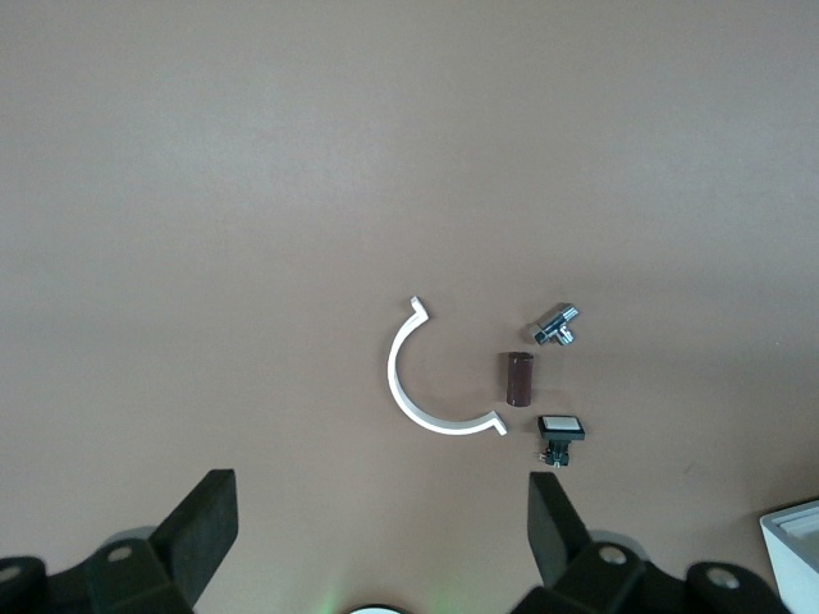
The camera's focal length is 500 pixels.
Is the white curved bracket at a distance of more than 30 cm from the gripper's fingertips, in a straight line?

yep

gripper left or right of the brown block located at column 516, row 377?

left

